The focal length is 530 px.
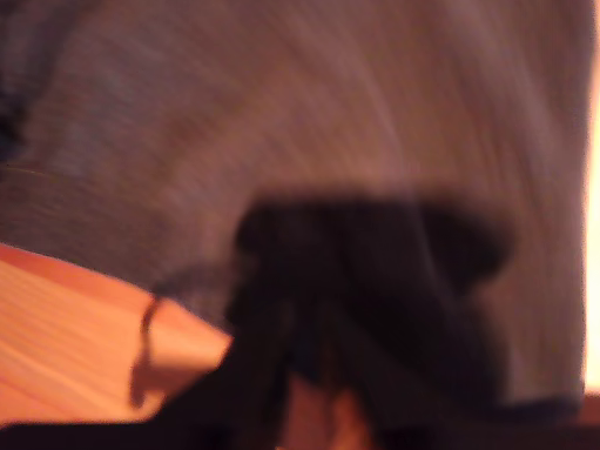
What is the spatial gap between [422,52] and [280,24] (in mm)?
62

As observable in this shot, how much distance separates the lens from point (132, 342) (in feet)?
0.776

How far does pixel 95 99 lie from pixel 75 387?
0.133 metres

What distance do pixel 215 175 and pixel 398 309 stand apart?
94 mm

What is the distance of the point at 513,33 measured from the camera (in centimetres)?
19.5

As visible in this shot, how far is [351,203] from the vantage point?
0.205 meters

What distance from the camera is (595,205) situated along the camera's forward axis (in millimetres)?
189

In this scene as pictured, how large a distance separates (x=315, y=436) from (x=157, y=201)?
11.7 centimetres

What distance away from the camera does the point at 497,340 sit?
18.8cm

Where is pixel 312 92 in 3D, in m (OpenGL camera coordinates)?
(0.005, 0.054, -0.215)

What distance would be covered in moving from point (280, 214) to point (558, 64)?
0.384 feet

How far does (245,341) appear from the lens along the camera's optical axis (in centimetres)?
10.8

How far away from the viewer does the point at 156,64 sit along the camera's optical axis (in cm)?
24.0

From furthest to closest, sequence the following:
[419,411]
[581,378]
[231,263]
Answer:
[231,263] → [581,378] → [419,411]

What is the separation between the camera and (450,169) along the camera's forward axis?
0.196 metres

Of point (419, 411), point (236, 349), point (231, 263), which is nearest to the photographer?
point (419, 411)

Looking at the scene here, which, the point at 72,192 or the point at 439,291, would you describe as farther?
the point at 72,192

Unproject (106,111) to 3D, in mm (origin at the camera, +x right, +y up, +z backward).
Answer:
(-91, 54, -249)

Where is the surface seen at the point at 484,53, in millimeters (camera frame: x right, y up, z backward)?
(68, 63, -195)

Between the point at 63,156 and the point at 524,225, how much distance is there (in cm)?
20.6

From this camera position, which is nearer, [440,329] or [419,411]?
[419,411]

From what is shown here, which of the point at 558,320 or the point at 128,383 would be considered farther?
the point at 128,383

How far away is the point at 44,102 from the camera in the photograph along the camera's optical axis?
0.261m
